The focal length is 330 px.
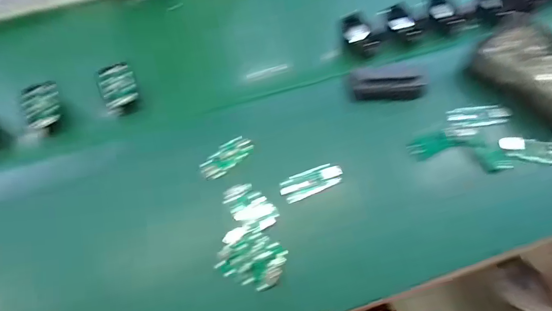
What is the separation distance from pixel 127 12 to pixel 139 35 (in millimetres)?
47

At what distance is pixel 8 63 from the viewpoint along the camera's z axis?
0.667 meters

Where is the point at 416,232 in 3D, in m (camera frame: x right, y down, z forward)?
(0.344, 0.188, 0.807)

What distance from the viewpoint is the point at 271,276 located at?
34.2 cm

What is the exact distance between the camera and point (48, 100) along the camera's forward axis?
47.7 cm

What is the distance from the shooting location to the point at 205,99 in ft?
2.533

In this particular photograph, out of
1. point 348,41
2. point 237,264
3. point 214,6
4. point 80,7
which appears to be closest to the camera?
point 237,264

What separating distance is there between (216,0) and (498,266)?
3.040 ft

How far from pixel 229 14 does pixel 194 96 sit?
199mm

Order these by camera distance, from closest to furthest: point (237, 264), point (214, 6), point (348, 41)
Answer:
point (237, 264) → point (348, 41) → point (214, 6)

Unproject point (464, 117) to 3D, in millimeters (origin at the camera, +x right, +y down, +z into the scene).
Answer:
(252, -51, 442)

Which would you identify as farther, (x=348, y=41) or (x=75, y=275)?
(x=75, y=275)

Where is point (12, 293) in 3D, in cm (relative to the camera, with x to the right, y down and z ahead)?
(-51.3, 26.8, 64.3)

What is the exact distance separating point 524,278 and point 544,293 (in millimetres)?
45

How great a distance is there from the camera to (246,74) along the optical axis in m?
0.791

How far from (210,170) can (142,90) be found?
41.3cm

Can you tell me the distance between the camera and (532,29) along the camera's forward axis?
483 millimetres

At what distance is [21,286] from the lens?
26.24 inches

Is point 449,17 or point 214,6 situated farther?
point 214,6

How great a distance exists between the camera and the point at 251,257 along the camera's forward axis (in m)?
0.351

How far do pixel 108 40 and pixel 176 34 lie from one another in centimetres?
13.7

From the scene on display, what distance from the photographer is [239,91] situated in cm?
79.6

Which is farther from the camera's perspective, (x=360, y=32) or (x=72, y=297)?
(x=72, y=297)
